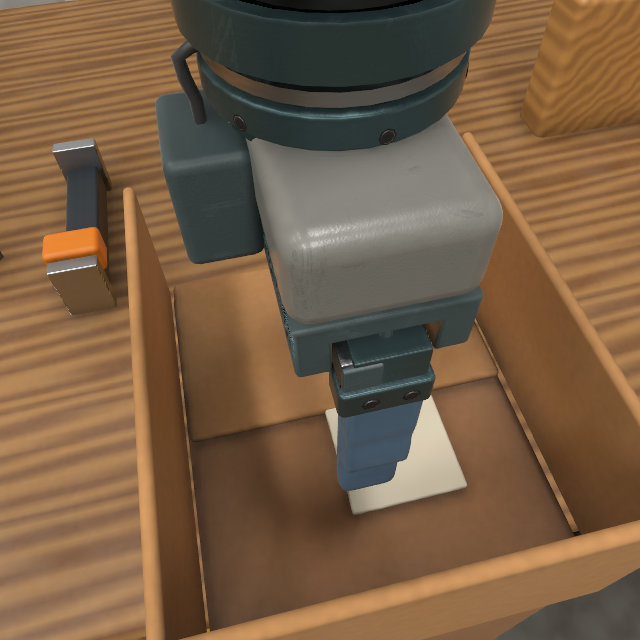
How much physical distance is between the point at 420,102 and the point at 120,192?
2.209 feet

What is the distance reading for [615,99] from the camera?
75.7 centimetres

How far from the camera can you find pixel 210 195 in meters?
0.14

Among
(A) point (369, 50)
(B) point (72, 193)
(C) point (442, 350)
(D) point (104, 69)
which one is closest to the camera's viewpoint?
(A) point (369, 50)

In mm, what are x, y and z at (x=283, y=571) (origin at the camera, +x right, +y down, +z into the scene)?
(-17, 118, 274)

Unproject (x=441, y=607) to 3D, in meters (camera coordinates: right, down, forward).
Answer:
(0.039, 0.093, 0.189)

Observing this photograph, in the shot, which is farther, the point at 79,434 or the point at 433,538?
the point at 79,434

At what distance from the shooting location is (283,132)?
12.2 cm

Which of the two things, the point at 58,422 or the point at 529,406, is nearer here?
the point at 529,406

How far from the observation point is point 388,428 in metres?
0.17

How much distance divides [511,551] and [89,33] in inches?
39.67

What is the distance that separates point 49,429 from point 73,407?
0.092 ft

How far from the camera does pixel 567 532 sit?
0.28m

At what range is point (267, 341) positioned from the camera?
0.34m

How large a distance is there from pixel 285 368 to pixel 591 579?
0.18 metres

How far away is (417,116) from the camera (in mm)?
123

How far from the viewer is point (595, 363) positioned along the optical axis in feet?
0.79

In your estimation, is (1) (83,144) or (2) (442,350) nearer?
(2) (442,350)

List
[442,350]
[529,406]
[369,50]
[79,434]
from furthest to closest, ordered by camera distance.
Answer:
[79,434], [442,350], [529,406], [369,50]

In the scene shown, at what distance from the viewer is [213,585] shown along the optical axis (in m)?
0.27

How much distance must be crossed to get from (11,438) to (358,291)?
0.52 m

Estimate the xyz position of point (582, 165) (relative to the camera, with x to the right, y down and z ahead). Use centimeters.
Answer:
(33.6, -19.8, 74.6)

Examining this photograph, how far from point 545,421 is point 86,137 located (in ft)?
2.38
